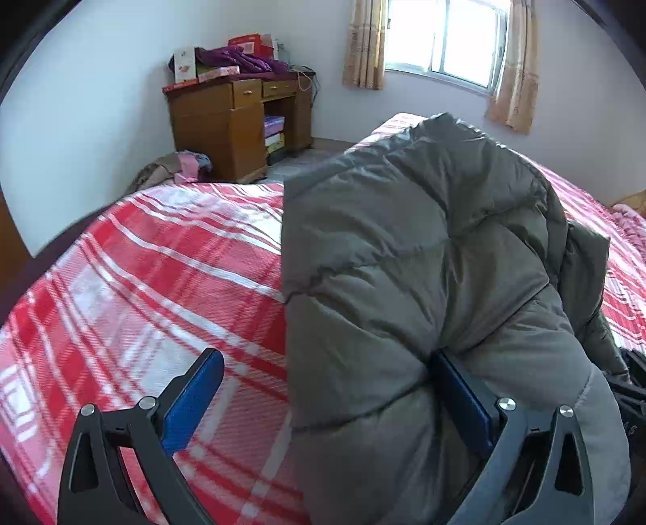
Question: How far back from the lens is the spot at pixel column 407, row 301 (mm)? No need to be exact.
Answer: About 102 mm

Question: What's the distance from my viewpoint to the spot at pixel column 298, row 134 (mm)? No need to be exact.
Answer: About 1870 mm

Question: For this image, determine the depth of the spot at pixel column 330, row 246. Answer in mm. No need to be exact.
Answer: About 107 mm

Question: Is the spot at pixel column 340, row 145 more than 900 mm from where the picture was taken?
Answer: Yes

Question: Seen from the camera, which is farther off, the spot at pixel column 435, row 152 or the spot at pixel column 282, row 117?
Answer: The spot at pixel column 282, row 117

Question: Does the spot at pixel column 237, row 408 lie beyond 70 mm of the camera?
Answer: Yes

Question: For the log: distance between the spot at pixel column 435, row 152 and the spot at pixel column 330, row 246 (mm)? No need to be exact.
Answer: About 80 mm

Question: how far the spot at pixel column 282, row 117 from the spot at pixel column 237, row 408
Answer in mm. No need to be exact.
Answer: About 2045 mm

